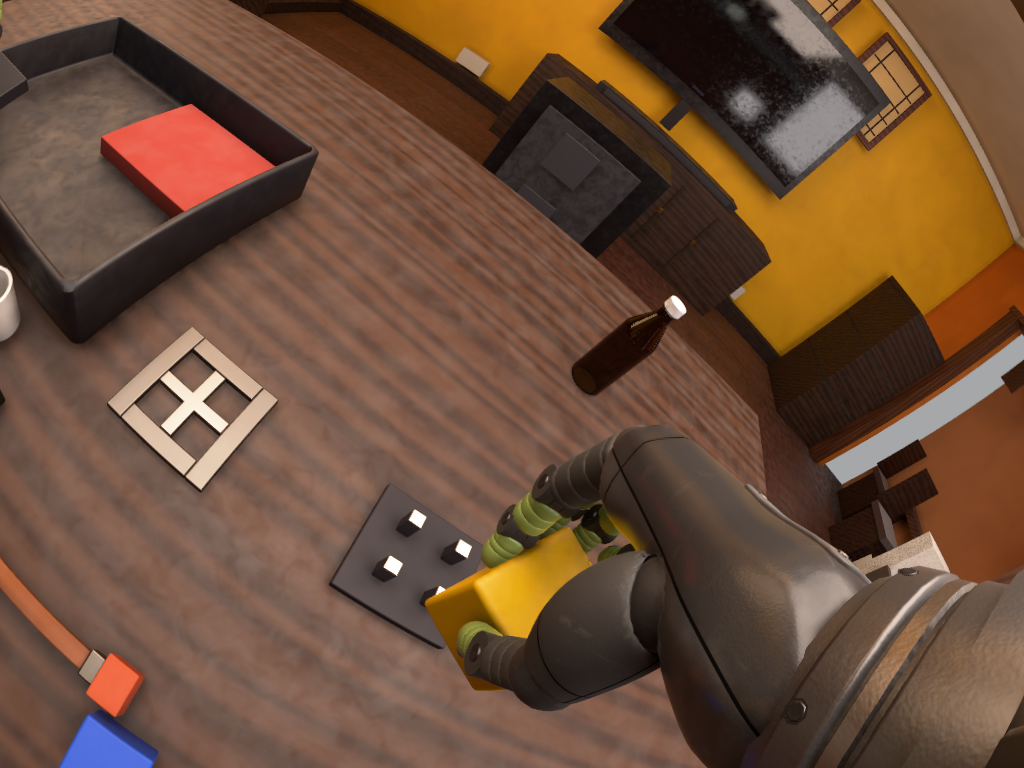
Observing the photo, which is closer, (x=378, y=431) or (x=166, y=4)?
(x=378, y=431)

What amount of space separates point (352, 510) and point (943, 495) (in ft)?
14.925

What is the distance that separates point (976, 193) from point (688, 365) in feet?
13.359

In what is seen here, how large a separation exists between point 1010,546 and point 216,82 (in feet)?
15.384

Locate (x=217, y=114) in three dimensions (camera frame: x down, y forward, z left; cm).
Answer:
(-43.4, 57.1, 47.4)

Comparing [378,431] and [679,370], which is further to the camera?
[679,370]

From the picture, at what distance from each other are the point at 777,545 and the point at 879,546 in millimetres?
3933

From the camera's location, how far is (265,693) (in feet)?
1.005

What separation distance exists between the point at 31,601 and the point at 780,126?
3975 mm

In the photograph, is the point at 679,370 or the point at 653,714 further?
the point at 679,370

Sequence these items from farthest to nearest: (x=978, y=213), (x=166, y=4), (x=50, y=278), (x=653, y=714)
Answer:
(x=978, y=213) > (x=166, y=4) > (x=653, y=714) > (x=50, y=278)

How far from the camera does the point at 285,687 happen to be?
0.320m

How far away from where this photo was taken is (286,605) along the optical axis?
363mm

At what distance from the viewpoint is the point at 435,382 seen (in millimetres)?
613

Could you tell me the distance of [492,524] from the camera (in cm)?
54.7

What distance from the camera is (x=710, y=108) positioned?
282.2cm

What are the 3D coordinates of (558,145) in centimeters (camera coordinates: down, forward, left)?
(-107.9, 194.7, -21.0)

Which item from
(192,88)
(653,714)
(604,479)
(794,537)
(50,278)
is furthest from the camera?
(192,88)

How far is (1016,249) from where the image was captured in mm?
2373

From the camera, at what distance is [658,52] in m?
2.662

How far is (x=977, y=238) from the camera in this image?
8.519ft

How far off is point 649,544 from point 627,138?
2.329m

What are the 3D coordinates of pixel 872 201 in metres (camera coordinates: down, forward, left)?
(-1.501, 2.892, -2.965)
